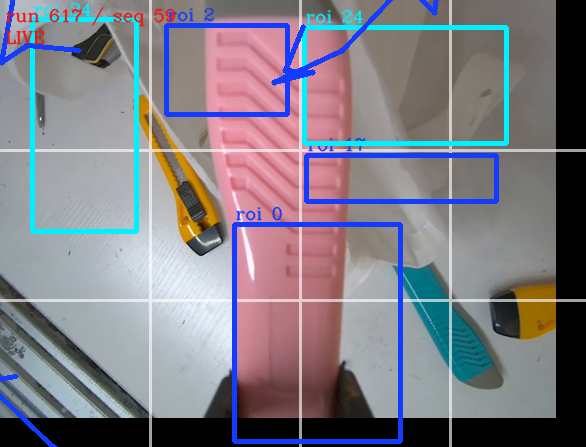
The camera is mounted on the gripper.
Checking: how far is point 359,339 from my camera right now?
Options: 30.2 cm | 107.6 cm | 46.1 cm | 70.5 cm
30.2 cm
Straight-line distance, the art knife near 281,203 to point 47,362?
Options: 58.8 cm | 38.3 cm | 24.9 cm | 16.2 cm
38.3 cm
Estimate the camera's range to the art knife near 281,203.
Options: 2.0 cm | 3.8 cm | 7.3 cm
7.3 cm
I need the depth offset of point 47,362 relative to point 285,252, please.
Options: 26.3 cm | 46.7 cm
26.3 cm
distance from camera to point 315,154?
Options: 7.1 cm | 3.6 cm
7.1 cm
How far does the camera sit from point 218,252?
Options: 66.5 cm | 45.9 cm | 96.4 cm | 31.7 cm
31.7 cm
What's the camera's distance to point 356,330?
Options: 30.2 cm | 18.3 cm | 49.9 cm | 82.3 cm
30.2 cm
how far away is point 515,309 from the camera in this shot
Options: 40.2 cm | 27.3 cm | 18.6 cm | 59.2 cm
27.3 cm
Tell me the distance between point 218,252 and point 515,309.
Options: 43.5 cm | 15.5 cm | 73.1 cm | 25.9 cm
25.9 cm
